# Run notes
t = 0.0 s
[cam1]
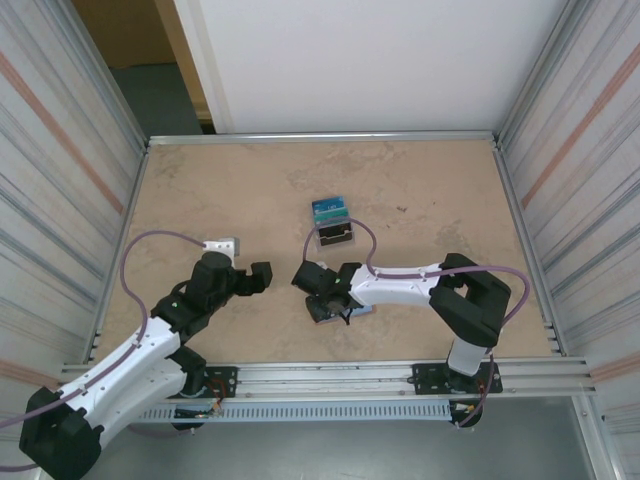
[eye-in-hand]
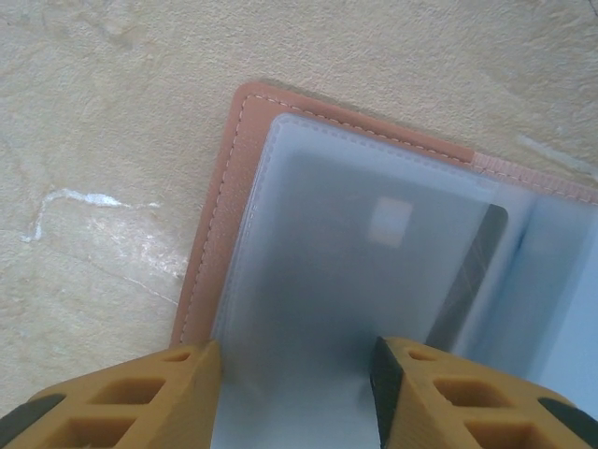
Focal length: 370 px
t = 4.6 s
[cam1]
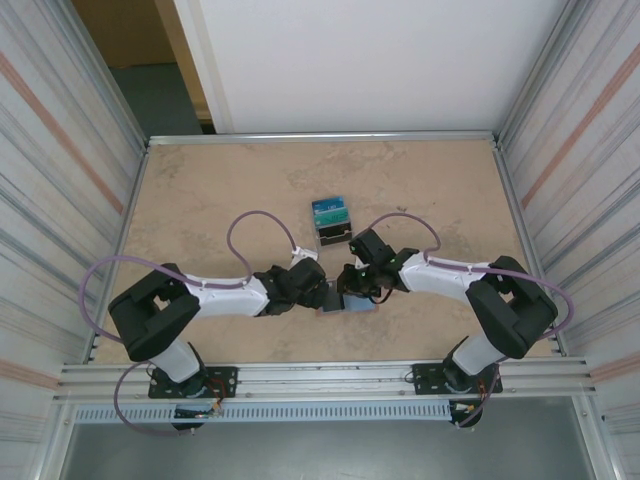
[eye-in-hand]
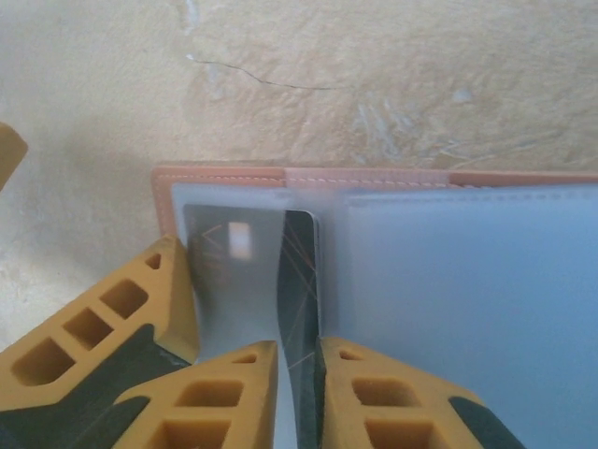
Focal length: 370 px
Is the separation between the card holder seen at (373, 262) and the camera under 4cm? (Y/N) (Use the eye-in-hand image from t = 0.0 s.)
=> N.
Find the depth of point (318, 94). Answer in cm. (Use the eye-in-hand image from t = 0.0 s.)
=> 9.0cm.
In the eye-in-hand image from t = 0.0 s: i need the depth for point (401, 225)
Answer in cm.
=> 8.6cm.
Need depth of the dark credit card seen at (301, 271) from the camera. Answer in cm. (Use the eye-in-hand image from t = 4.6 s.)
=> 10.6cm.
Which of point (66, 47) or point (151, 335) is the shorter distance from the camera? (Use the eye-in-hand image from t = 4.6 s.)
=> Point (151, 335).
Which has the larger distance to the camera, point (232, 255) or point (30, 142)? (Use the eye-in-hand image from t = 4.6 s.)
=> Point (30, 142).
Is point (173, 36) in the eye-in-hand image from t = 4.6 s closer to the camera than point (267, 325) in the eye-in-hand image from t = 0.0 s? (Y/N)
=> N.
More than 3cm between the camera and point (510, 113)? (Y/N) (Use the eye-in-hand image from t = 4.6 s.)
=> Y.
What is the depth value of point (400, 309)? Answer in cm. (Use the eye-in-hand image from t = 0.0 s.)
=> 8.8cm.
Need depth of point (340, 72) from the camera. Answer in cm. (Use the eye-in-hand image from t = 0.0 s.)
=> 8.9cm.
